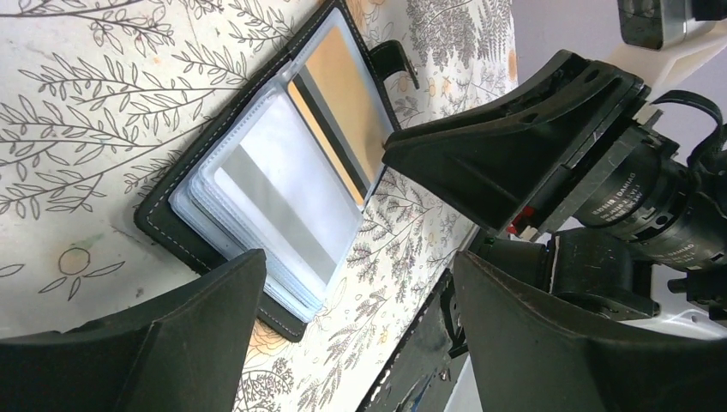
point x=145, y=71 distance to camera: 127 mm
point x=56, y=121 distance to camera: 108 mm
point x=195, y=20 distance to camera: 140 mm
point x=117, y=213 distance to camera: 122 mm
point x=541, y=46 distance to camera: 543 mm
